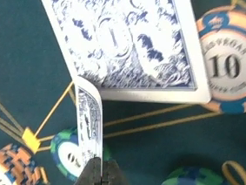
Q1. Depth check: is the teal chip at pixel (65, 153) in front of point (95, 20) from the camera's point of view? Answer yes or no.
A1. no

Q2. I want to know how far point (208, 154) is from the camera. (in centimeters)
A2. 16.8 cm

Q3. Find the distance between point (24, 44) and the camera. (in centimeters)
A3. 20.7 cm

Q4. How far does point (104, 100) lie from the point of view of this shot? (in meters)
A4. 0.190 m

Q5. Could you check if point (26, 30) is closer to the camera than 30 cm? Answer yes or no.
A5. yes

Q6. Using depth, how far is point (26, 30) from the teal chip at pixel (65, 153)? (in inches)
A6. 3.1 in

